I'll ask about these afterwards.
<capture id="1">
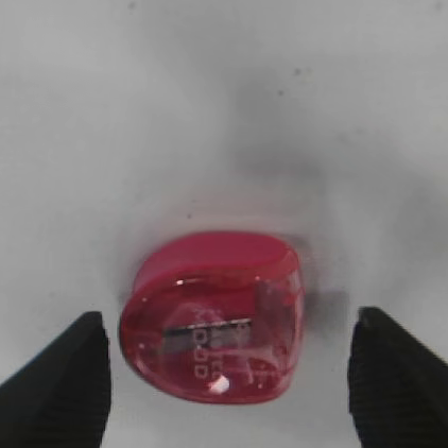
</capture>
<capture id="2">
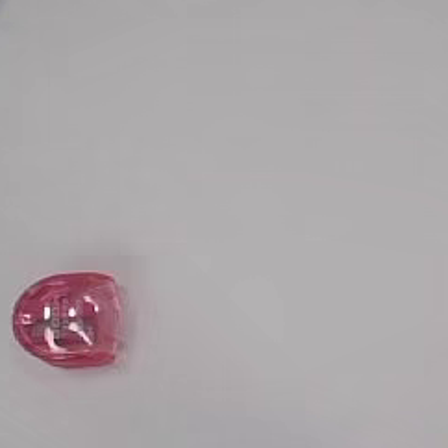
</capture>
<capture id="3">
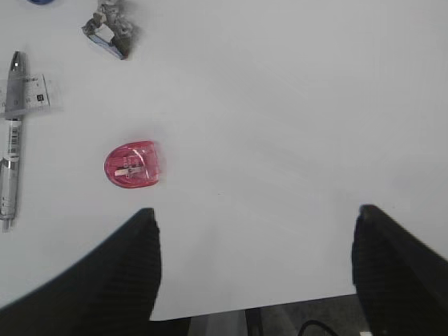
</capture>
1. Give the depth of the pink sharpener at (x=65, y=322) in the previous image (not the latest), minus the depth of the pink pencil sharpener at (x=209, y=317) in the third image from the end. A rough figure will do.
10 in
